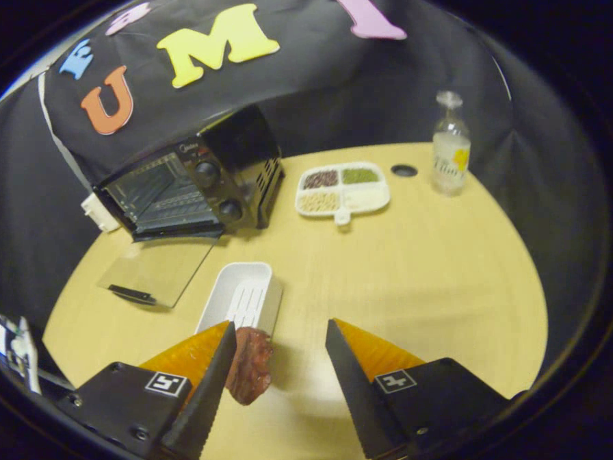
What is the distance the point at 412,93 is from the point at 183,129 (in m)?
0.702

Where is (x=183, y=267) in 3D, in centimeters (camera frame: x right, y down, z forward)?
(-21.6, 7.7, 34.2)

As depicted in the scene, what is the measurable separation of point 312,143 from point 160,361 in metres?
0.643

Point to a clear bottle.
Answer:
(450,145)

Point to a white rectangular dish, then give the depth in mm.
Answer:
(243,297), 248 mm

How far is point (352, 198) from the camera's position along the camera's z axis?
0.349 m

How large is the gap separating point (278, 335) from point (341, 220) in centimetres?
19.7

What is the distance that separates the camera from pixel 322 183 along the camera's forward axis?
15.90 inches

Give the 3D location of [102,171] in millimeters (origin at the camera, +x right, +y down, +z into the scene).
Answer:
(-885, -317, 613)

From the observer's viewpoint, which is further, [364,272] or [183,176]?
[183,176]

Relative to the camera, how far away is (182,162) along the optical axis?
246 millimetres

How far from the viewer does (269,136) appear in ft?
1.442

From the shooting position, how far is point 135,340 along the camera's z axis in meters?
0.228

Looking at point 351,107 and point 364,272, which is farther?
point 351,107

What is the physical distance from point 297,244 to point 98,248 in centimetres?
79.1

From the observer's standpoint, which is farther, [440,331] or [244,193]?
[244,193]

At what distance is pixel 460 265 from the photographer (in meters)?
0.218

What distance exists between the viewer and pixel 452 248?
241mm

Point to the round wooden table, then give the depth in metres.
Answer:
(419, 275), 0.228 metres

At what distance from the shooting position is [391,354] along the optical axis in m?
0.091

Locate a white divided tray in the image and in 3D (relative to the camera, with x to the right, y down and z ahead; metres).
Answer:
(343, 190), at (0.065, -0.077, 0.370)

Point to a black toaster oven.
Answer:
(193, 182)
